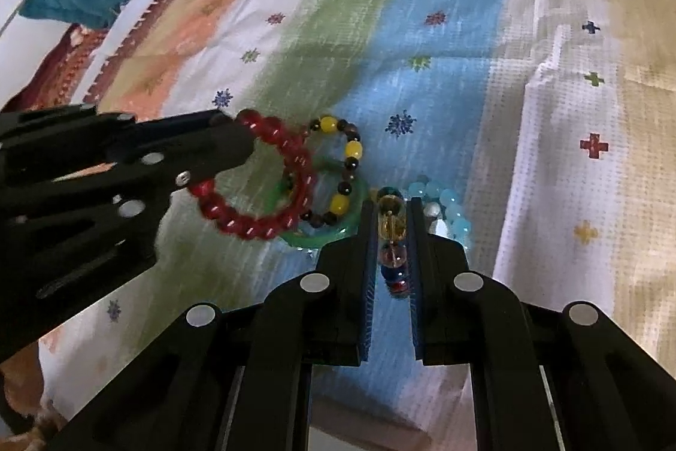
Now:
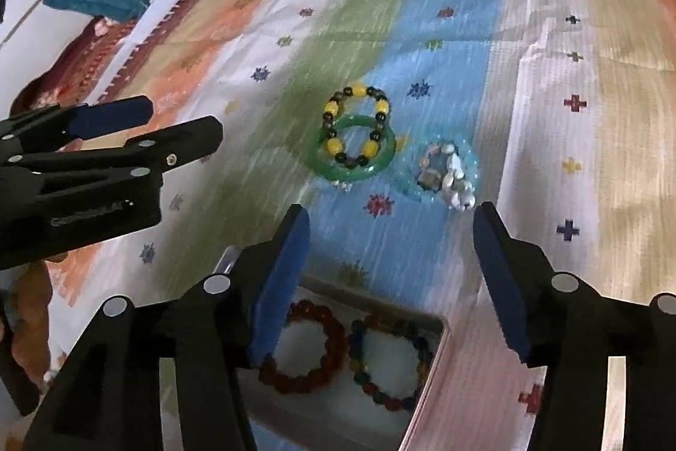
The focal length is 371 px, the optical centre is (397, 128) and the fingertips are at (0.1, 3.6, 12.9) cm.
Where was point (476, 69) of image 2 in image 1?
[472, 97]
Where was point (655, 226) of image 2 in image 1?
out of view
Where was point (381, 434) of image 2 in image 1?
out of view
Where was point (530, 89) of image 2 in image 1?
[539, 126]
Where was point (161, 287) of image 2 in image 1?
[129, 349]
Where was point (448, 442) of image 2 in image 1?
out of view
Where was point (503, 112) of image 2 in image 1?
[504, 159]
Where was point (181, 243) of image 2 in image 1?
[142, 305]
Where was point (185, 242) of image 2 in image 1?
[146, 305]
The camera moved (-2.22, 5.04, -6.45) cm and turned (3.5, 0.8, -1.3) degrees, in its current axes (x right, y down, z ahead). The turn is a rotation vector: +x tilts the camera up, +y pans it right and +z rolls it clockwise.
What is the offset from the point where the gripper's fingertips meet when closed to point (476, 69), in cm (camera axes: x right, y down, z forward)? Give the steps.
Same point in image 1: (472, 97)
Lens distortion: small
With the camera's turn undone = (472, 97) rotated by (-3.5, -0.8, 1.3) degrees = (467, 121)
Disparity in y = 121 - 69 = 52 px
Pixels from centre = 121 - 128 = -7 px
Depth = (focal length × move down - pixels from centre × move ahead) / disparity = (371 × 5.04 - (-7) × (-6.45)) / 52 = (1869.84 - 45.15) / 52 = 1824.69 / 52 = 35.1 cm
Right of the camera ≈ 7.7 cm
Down from the camera ≈ -5.7 cm
Offset = (right, down, depth) - fingertips = (7.7, -5.7, 35.1) - (0.1, 3.6, 12.9) = (7.6, -9.3, 22.2) cm
Between the fingers? no
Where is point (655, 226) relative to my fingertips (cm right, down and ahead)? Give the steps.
Same point in image 1: out of view, so can't triangulate
Estimated depth ≈ 21.7 cm
Right of the camera ≈ 19.0 cm
Down from the camera ≈ 7.2 cm
Offset = (right, down, depth) - fingertips = (19.0, 7.2, 21.7) - (0.1, 3.6, 12.9) = (18.9, 3.6, 8.8) cm
Between the fingers? no
